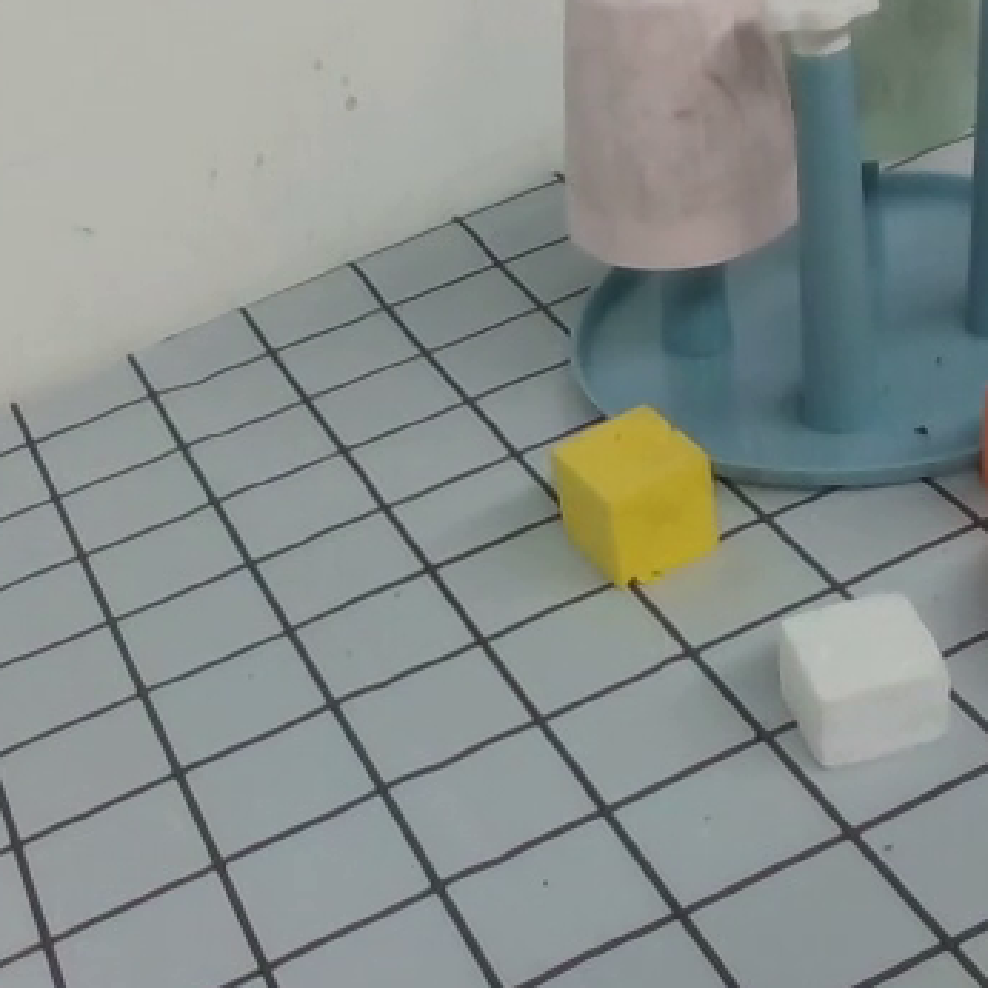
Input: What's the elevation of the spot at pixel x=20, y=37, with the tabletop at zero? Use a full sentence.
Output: Measured up from the tabletop, the spot at pixel x=20, y=37 is at 12.4cm.
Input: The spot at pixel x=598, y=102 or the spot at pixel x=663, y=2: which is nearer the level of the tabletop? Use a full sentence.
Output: Of the spot at pixel x=598, y=102 and the spot at pixel x=663, y=2, the spot at pixel x=598, y=102 is lower.
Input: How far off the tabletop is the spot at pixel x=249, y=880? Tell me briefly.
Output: The spot at pixel x=249, y=880 is 0.0cm above the tabletop.
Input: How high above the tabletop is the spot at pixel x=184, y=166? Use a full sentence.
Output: Relative to the tabletop, the height of the spot at pixel x=184, y=166 is 6.0cm.
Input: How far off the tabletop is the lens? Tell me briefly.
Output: The lens's height over the tabletop is 32.9cm.
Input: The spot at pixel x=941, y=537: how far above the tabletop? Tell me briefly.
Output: The spot at pixel x=941, y=537 is 0.0cm above the tabletop.
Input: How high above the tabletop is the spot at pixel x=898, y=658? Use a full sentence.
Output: Relative to the tabletop, the height of the spot at pixel x=898, y=658 is 2.7cm.
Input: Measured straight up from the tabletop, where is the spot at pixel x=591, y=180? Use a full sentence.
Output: Relative to the tabletop, the height of the spot at pixel x=591, y=180 is 8.2cm.
